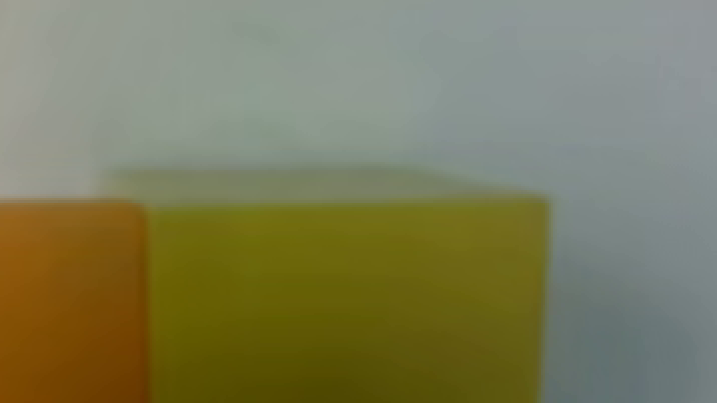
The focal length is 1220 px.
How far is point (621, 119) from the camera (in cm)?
16.1
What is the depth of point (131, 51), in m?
0.145
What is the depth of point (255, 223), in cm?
11.2
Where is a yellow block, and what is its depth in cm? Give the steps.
Position in the image: (347, 317)
Edges: (154, 391), (537, 359)
Size in pixels = √((537 − 154)² + (391 − 359)²) = 384 px
True size ≈ 3.9 cm
Distance from the camera = focal length × true size / size in pixels = 1220 × 3.9 / 384 = 12.4 cm
